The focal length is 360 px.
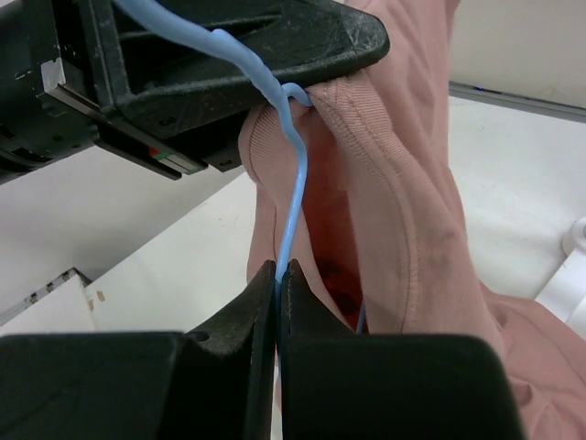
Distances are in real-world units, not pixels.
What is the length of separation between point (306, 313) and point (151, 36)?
9.7 centimetres

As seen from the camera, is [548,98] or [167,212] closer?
[548,98]

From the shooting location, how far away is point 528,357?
0.290 metres

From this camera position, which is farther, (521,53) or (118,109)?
(521,53)

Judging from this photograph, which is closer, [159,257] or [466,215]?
[466,215]

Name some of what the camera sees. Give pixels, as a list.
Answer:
- hanger (299, 184)

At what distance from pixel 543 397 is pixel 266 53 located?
31.0 centimetres

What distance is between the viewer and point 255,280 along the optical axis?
0.394ft

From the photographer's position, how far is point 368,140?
115mm

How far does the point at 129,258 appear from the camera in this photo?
1.995 ft

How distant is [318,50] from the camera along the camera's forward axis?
11.3 centimetres

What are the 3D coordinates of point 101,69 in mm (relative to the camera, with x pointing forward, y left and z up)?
(108, 58, 46)

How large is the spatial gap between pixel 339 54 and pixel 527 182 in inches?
17.60

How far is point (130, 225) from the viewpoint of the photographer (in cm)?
66.5

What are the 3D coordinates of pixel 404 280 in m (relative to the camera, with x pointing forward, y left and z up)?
(0.134, -0.041, -0.022)

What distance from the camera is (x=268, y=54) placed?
0.377 ft

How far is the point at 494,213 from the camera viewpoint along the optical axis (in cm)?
44.2

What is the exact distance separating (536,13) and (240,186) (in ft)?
1.681
